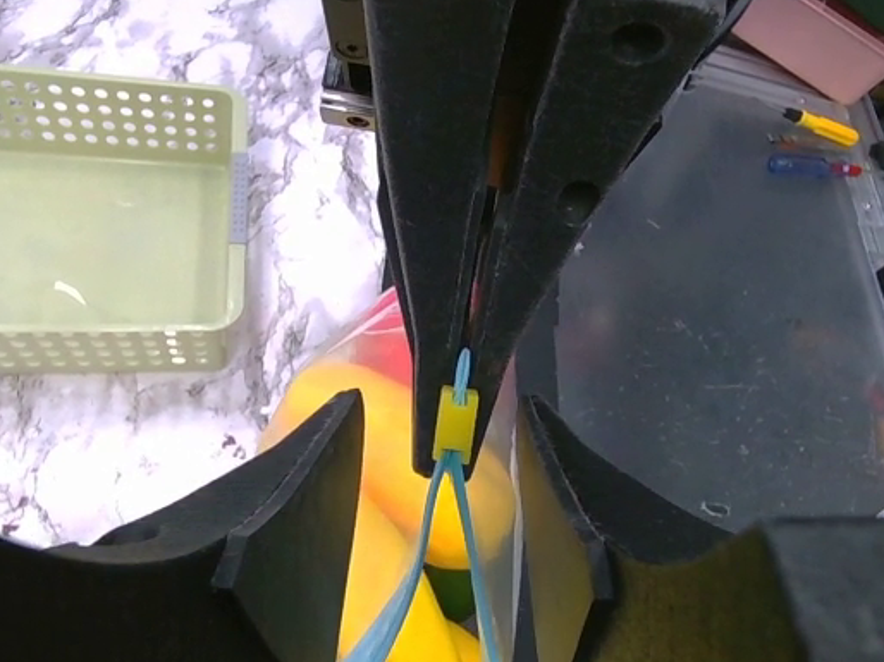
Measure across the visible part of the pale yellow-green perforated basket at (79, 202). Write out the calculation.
Physical size ≈ 21.5 cm
Edge pixels: (81, 74), (81, 370)
Size in the image = 370 - 74 = 296 px
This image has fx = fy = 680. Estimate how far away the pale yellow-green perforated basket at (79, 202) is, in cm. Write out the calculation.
Distance = focal length × physical size / size in the image = 680 × 21.5 / 296 = 49.4 cm
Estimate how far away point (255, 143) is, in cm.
59.9
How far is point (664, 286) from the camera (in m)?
0.65
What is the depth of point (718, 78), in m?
0.84
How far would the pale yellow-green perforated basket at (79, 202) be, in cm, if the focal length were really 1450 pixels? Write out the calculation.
Distance = focal length × physical size / size in the image = 1450 × 21.5 / 296 = 105.3 cm
